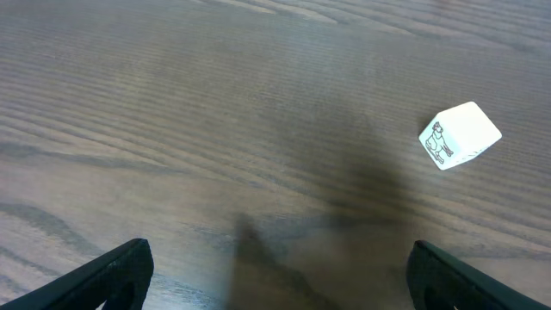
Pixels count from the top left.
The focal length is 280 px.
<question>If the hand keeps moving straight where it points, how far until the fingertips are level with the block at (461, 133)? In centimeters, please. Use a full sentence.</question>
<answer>Moving straight along its axis, the tool tip reaches the level of the block at (461, 133) after 9.1 centimeters.</answer>
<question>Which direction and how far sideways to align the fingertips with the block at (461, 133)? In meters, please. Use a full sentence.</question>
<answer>Seen from the wrist camera, the block at (461, 133) is offset from the fingertips by 0.115 meters right.</answer>
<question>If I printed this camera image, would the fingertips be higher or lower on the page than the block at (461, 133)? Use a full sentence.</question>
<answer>The fingertips are lower in the camera image.</answer>
